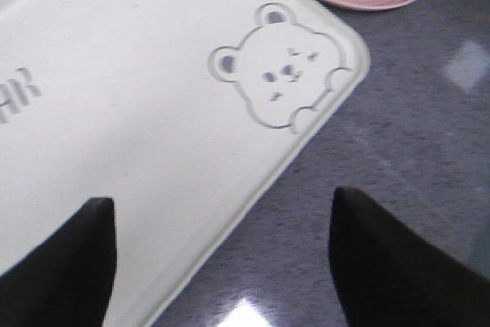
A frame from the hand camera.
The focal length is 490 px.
Q: After going 20 cm forward, am I still short of the tray?
A: yes
Q: Which way is the tray, left or right of the gripper jaws?
A: The tray is positioned to the gripper's left.
